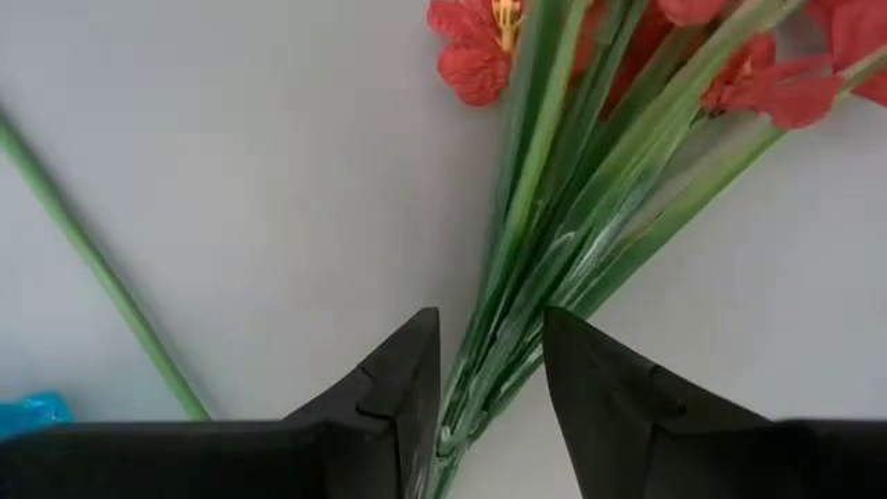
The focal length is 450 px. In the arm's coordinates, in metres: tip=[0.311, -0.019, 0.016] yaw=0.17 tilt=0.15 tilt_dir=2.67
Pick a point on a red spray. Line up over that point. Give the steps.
Red spray: at (582, 153)
Spot straight below the gripper: (493, 311)
Error right in the picture ~ 0.020 m
Error up in the picture ~ 0.041 m
Picture right, in the arm's axes = (cos(yaw), sin(yaw)) = (cos(0.17), sin(0.17)) = (0.986, 0.169)
Picture up, in the arm's axes = (-sin(yaw), cos(yaw)) = (-0.169, 0.986)
Move = error right * picture right + error up * picture up = 0.020 * (0.986, 0.169) + 0.041 * (-0.169, 0.986) = (0.013, 0.044) m
New position = tip + move = (0.311, -0.019) + (0.013, 0.044) = (0.324, 0.025) m
Distance to move = sqrt(0.013**2 + 0.044**2) = 0.046 m
Lined up already (within 0.02 m)? 0.046 >= 0.02, so no
